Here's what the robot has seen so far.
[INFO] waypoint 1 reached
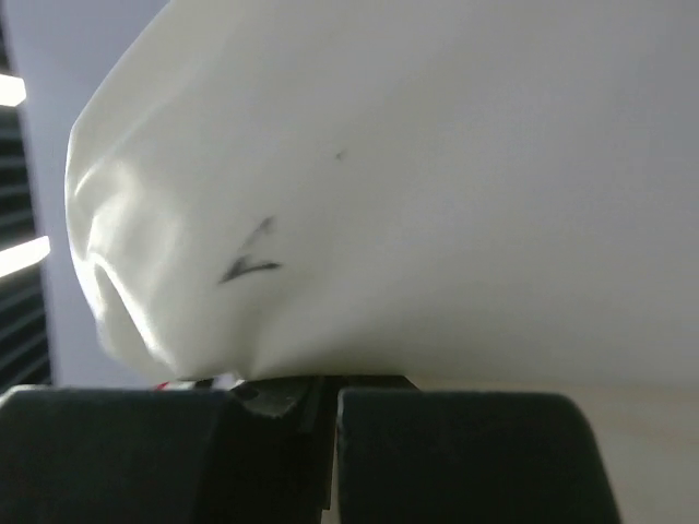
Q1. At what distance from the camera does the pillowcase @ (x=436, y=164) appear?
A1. Approximately 8.8 centimeters.

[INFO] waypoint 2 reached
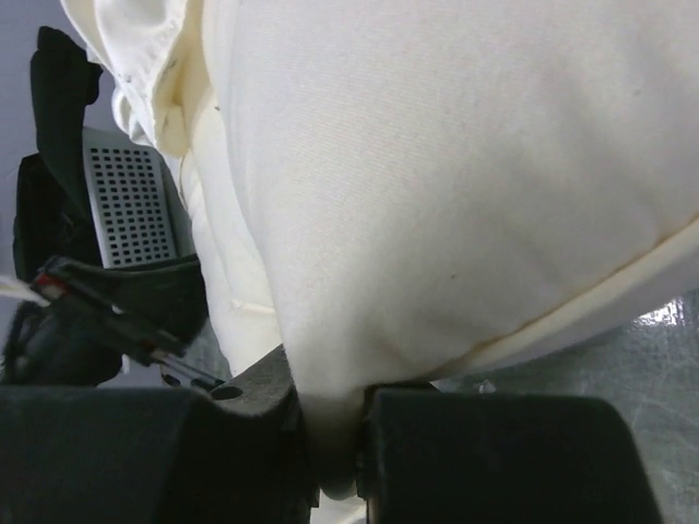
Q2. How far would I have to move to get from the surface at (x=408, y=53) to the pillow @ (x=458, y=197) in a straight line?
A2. Approximately 2.6 centimeters.

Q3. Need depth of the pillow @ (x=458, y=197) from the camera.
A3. Approximately 7.4 centimeters.

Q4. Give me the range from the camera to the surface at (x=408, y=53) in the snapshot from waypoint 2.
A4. Approximately 7.3 centimeters.

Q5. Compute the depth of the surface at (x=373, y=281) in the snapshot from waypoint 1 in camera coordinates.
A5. Approximately 8.8 centimeters.

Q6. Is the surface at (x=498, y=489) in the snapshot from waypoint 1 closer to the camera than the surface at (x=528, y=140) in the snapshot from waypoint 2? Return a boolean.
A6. True

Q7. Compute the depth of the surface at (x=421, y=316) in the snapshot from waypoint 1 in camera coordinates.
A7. Approximately 8.9 centimeters.

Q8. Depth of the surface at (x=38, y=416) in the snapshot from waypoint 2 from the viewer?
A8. Approximately 3.3 centimeters.

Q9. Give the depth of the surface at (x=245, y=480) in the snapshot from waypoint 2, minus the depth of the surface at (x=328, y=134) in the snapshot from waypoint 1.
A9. -5.5 centimeters.

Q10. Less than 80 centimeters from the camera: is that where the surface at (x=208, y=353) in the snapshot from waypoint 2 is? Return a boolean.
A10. True

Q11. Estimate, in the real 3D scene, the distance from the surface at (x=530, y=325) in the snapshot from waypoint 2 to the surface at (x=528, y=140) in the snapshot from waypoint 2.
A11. Approximately 3.9 centimeters.

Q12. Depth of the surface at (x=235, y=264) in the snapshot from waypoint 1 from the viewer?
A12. Approximately 9.4 centimeters.

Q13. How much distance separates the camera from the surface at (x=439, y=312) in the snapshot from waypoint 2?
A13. Approximately 8.2 centimeters.

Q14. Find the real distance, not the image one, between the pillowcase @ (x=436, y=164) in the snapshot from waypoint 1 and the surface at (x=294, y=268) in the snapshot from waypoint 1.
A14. Approximately 3.7 centimeters.

